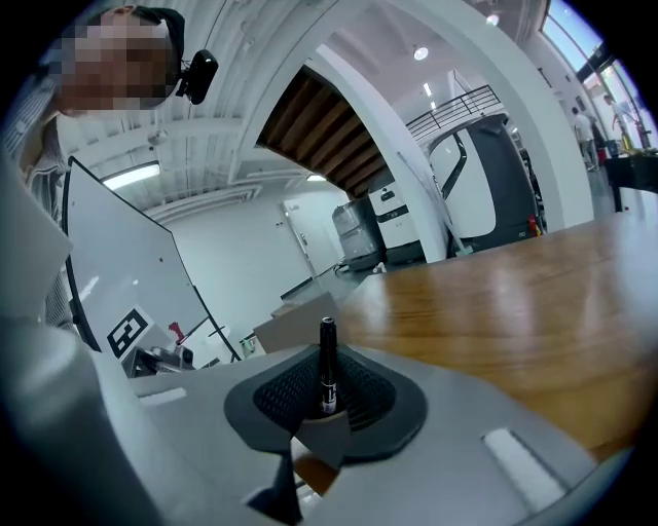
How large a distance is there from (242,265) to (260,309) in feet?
2.961

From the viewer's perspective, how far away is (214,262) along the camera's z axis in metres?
2.394

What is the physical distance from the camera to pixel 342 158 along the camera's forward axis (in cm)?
215.0

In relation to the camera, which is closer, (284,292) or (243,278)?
(243,278)

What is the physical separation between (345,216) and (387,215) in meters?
0.685

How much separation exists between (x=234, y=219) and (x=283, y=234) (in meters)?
1.051

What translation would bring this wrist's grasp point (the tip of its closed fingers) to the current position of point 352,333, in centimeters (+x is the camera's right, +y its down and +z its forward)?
(5.8, 10.1, 22.8)

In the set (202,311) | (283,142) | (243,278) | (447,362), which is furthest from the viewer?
(243,278)

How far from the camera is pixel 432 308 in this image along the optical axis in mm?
280

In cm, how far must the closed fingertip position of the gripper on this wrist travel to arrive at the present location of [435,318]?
25.3

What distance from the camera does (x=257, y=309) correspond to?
2.709 meters

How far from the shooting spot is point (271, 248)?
310.3 cm

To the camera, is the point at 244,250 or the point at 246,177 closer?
the point at 246,177

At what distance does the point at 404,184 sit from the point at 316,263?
2.906 metres

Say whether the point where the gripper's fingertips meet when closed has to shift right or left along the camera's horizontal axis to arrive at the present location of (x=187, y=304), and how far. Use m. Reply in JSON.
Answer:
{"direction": "left", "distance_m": 1.088}

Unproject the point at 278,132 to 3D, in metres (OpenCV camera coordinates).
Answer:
(-0.707, -1.845, 1.697)

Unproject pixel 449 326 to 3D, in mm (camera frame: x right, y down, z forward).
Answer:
(203, 103, 215)

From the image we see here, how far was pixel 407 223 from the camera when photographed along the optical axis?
1.597m

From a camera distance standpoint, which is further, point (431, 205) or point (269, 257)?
point (269, 257)

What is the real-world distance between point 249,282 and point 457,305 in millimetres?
3038

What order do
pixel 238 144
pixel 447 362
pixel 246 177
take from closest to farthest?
pixel 447 362 → pixel 238 144 → pixel 246 177

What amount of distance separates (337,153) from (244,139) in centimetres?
138.0

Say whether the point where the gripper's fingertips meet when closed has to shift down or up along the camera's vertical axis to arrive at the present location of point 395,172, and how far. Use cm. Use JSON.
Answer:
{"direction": "up", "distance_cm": 70.0}

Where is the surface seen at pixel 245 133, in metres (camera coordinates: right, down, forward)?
(-1.023, -1.614, 1.411)

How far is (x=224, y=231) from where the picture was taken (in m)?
2.570

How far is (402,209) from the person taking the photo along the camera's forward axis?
1.580 m

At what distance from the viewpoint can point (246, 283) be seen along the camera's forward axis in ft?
8.795
